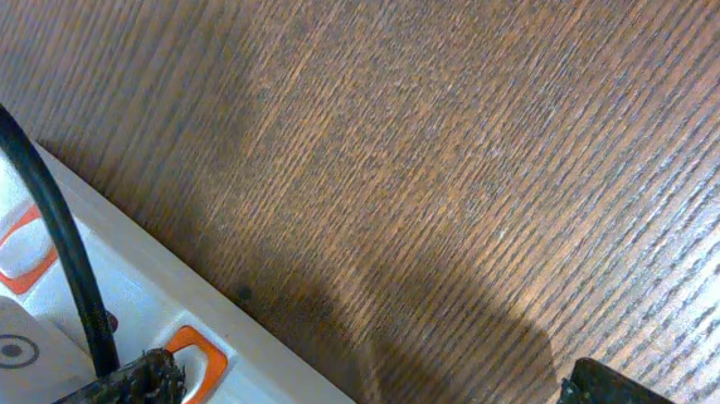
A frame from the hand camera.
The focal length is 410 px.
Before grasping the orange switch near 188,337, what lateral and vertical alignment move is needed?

Just 4.9 cm to the left and 0.0 cm up.

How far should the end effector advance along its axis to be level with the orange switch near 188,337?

I'd say 1.2 cm.

